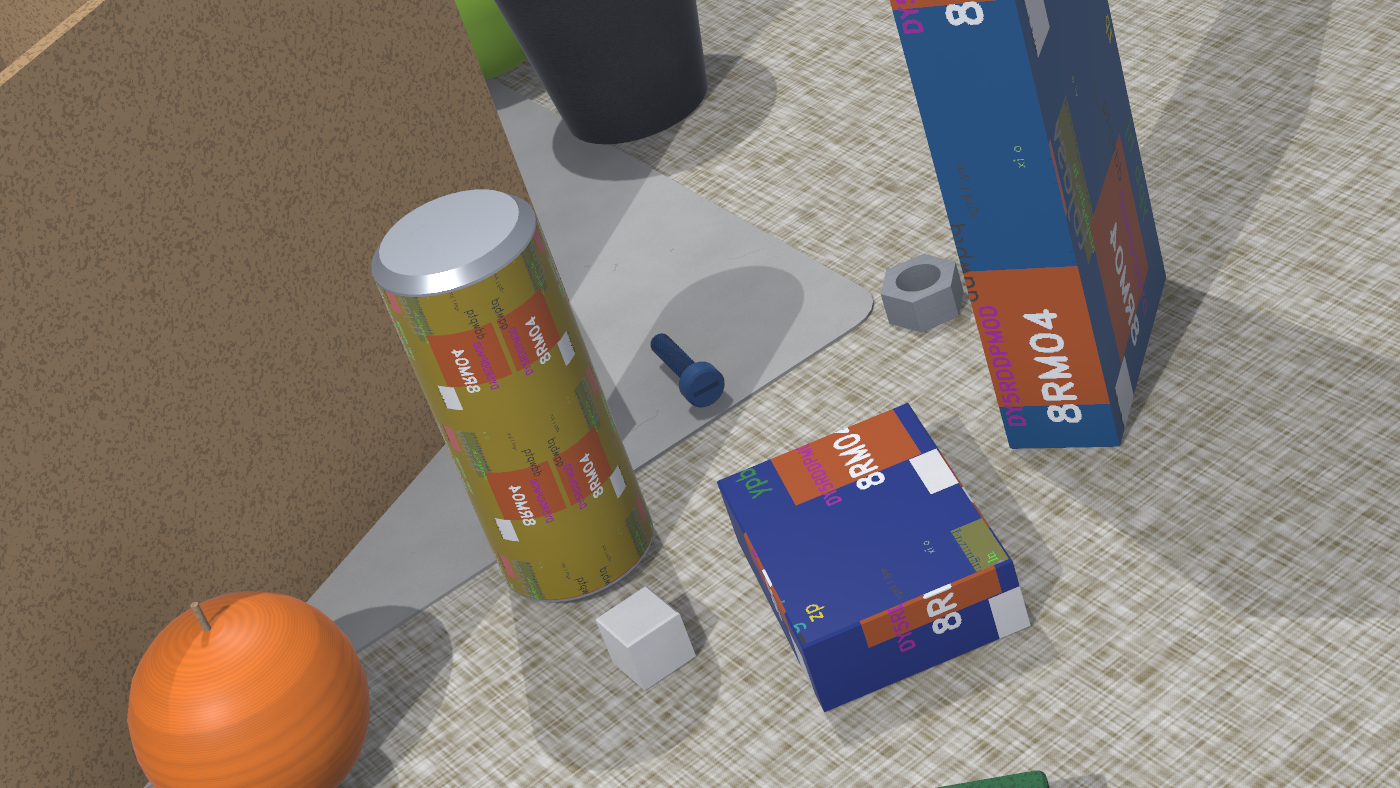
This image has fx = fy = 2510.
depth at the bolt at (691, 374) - 34.7 inches.
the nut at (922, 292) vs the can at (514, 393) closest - The can.
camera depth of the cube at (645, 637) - 30.4 inches.
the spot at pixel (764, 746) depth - 29.4 inches.
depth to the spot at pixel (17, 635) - 29.9 inches.
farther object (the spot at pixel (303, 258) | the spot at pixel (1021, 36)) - The spot at pixel (303, 258).
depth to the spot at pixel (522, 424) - 30.6 inches.
